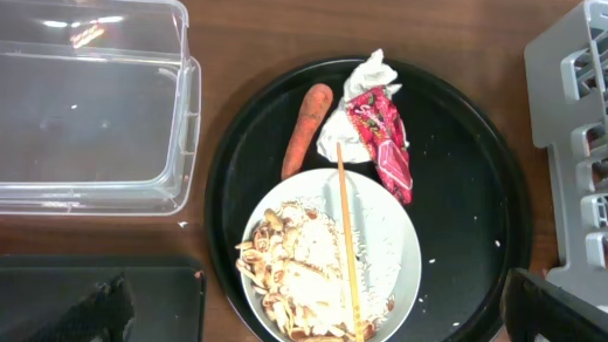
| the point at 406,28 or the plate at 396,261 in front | the plate at 396,261 |
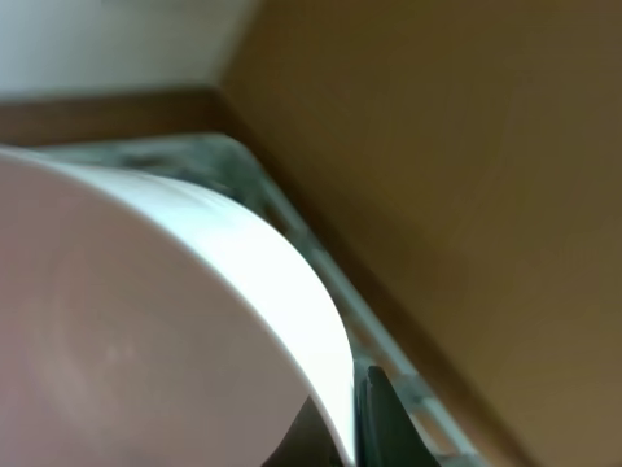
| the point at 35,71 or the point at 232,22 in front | the point at 35,71 |
